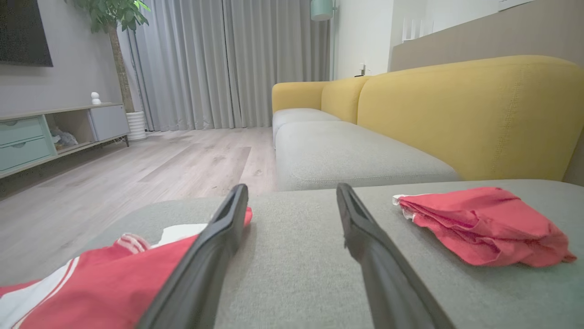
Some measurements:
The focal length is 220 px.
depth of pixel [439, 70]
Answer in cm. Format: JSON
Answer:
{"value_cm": 87.6}
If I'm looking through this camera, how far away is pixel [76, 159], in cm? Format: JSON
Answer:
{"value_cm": 211.3}
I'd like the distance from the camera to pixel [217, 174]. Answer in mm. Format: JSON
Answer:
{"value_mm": 1640}
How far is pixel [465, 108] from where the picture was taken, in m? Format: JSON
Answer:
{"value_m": 0.711}
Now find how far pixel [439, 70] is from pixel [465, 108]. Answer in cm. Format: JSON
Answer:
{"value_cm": 26.3}
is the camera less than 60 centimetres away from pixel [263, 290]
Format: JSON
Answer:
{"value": true}
